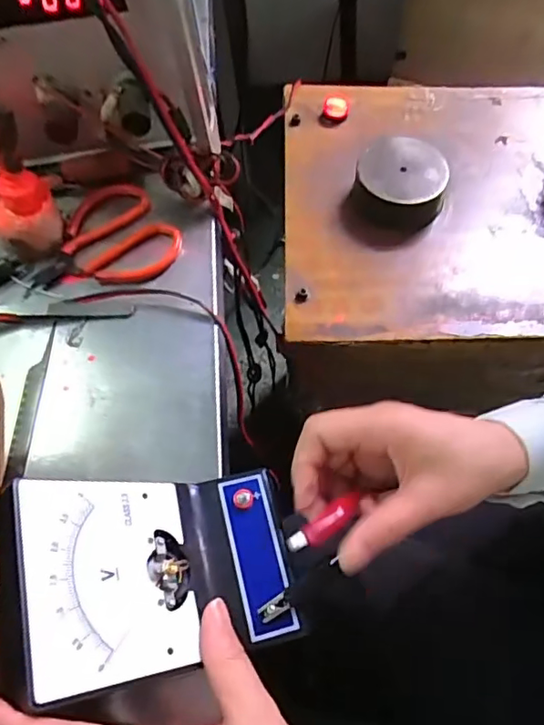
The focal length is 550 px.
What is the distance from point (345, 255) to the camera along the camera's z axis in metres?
0.56

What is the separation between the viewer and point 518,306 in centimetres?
51.3

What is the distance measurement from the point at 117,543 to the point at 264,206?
106.4 centimetres

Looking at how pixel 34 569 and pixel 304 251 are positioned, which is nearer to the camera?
pixel 34 569

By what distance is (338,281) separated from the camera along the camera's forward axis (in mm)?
543

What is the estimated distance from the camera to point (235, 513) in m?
0.30

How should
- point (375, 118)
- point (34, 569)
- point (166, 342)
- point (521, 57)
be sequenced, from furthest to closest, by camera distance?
1. point (521, 57)
2. point (375, 118)
3. point (166, 342)
4. point (34, 569)

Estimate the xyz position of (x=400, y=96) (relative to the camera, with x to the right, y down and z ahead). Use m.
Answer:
(0.157, -0.315, 0.677)

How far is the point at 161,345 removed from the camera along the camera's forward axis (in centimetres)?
38.6

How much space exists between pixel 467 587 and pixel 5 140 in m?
0.47

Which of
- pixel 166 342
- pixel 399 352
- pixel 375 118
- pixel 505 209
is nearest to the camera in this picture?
pixel 166 342

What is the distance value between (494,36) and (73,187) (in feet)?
3.36

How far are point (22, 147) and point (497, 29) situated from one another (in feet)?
3.36

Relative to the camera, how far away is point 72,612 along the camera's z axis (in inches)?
9.05

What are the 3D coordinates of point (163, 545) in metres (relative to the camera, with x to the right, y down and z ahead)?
(-0.054, 0.094, 0.277)

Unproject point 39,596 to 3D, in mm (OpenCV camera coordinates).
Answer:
(-94, 97, 227)

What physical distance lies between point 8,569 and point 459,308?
1.415ft

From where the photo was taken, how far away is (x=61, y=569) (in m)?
0.24

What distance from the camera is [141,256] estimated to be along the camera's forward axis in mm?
426

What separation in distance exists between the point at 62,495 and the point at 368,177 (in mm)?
431

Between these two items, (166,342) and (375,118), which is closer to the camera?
(166,342)

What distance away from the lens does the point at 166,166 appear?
0.44 m

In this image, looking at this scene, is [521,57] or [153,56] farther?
[521,57]
